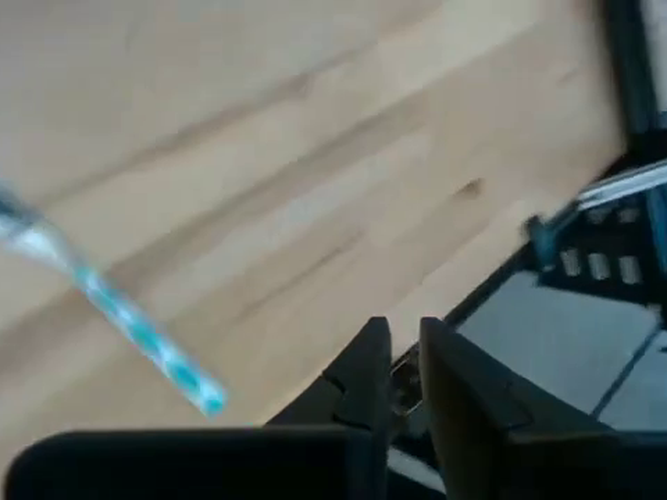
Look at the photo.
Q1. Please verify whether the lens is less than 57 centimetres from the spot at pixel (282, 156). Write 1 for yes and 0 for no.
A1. 1

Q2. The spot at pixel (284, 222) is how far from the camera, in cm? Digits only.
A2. 30.7

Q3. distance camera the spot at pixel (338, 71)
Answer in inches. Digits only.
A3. 12.6

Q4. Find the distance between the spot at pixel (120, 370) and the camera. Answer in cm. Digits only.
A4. 26.0

